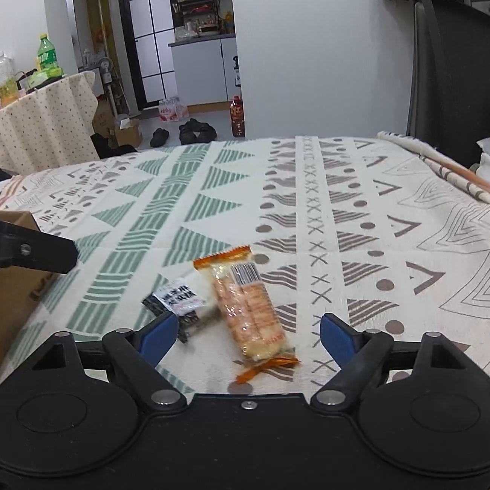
Q1. How wide is the orange-ended biscuit pack where the fingers would close on it?
A1. approx. 3.8 centimeters

Q2. Which is nearest the camera out of the orange-ended biscuit pack and the box near (131, 137)?
A2. the orange-ended biscuit pack

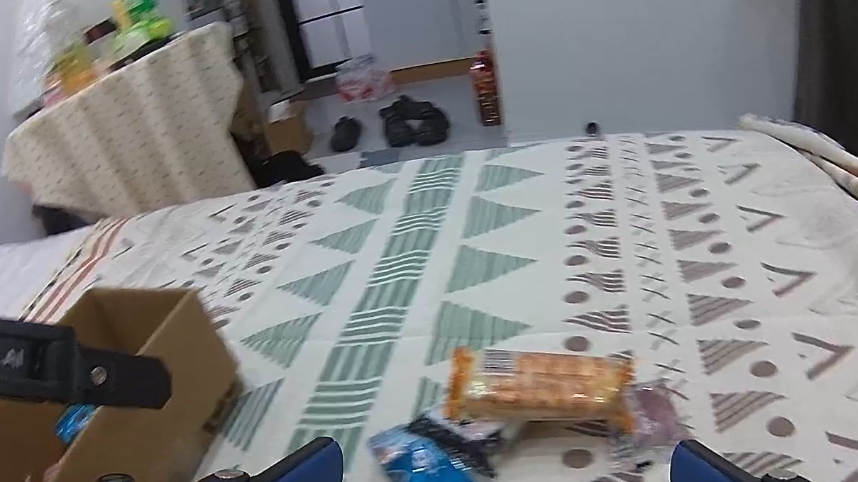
Q3. Which is nearest the camera out of the blue packet near (417, 467) and the patterned bedspread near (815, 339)?
A3. the blue packet

